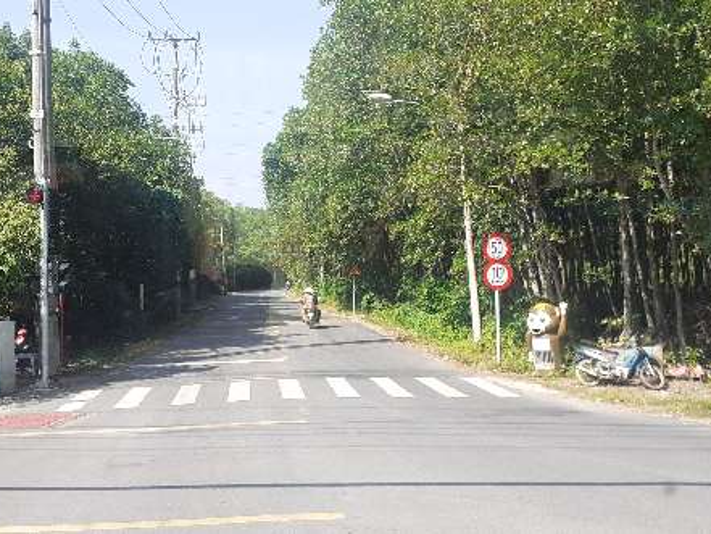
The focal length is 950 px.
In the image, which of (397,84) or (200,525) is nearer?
(200,525)

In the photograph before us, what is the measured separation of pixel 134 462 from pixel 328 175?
30938 mm

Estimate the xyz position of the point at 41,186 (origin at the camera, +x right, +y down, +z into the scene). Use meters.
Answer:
(-6.83, -1.75, 20.62)

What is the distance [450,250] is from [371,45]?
8.28m

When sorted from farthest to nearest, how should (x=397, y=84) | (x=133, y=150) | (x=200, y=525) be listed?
1. (x=133, y=150)
2. (x=397, y=84)
3. (x=200, y=525)

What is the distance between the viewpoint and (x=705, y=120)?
1902cm

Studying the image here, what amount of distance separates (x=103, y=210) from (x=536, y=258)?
14.5m

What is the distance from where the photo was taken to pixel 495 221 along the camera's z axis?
93.0 feet

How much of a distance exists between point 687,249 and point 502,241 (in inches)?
222

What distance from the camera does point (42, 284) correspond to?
20.9m

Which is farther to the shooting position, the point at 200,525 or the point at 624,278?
the point at 624,278

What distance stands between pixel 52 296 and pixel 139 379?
2750mm

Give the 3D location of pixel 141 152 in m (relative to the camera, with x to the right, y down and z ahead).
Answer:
(-8.95, -4.78, 39.61)

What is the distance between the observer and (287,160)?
53507 mm

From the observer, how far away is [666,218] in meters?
19.7

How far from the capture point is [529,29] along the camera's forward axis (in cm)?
1893

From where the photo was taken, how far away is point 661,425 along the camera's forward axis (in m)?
13.6

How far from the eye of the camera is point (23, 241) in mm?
21357

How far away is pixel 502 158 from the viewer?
23540mm

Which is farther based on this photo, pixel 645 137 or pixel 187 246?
pixel 187 246

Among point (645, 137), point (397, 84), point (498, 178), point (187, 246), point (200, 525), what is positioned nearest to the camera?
point (200, 525)

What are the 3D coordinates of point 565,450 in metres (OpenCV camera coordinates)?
(2.34, 2.05, 10.56)

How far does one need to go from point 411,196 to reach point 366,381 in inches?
547
